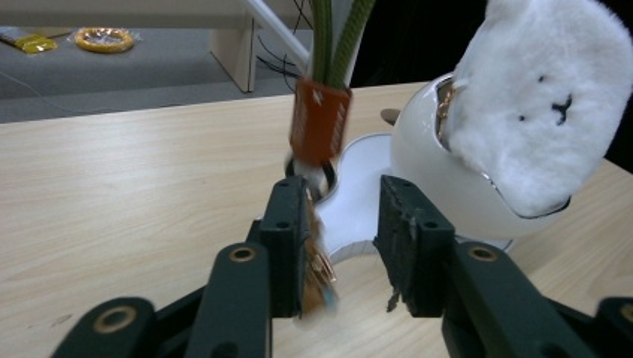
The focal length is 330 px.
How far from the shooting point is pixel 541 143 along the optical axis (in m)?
0.215

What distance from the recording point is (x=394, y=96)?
0.479 meters

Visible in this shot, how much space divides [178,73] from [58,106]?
577 mm

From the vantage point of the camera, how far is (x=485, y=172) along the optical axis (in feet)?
0.637

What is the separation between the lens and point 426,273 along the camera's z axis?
3.05 inches

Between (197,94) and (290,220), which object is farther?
(197,94)

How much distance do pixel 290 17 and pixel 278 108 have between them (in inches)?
54.67

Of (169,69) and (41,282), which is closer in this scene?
(41,282)

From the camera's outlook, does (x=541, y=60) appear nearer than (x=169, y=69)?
Yes

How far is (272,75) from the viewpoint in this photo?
1.881m

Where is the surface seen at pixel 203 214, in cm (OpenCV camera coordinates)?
(-8.5, 2.6, 24.4)

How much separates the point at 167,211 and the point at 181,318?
192 millimetres

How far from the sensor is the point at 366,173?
0.969 feet

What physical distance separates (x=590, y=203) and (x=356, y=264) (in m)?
0.307

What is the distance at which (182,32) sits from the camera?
2.146 m

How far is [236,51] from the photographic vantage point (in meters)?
1.665

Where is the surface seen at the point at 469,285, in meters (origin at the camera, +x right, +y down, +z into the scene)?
(0.029, 0.020, 0.062)

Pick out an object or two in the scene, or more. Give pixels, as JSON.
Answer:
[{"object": "hanging orange-tagged keychain", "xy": [321, 121]}]
